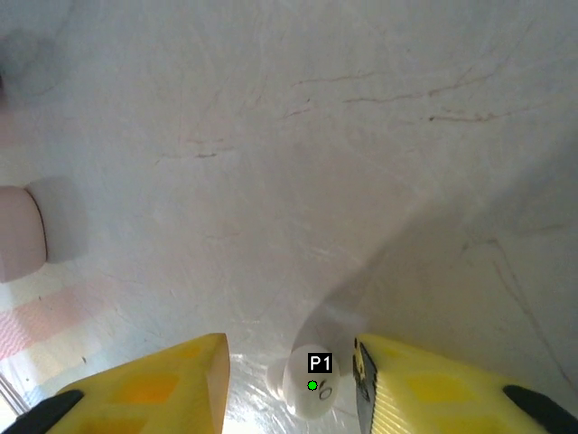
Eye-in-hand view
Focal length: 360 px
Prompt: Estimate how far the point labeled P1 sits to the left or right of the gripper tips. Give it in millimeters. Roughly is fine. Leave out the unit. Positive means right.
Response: 6

